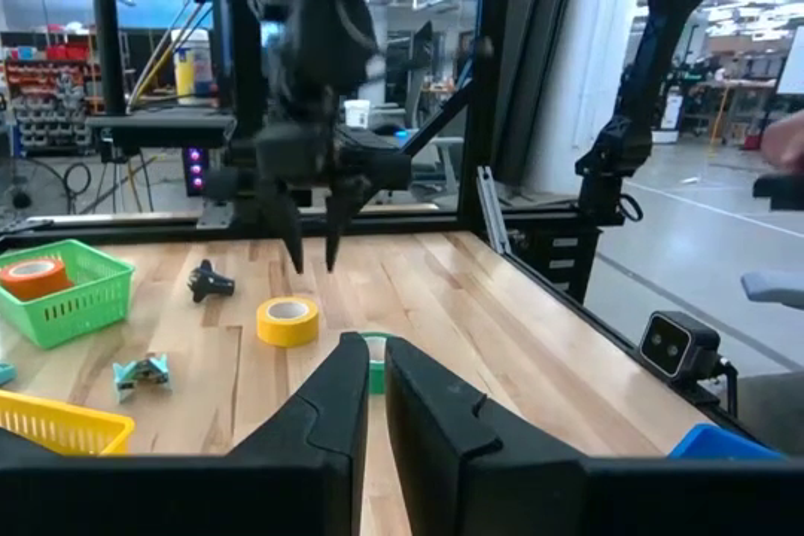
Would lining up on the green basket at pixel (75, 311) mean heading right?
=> No
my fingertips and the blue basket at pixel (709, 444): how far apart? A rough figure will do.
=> 25 cm
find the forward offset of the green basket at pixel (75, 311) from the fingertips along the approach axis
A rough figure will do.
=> 32 cm
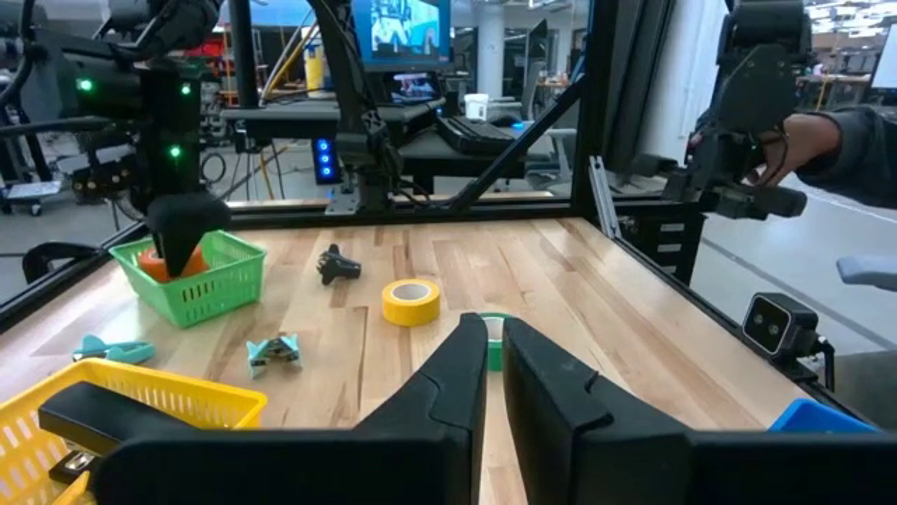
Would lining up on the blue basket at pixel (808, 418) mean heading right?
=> Yes
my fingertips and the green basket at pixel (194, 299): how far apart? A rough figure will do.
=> 43 cm
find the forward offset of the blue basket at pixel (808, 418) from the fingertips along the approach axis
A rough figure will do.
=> 11 cm
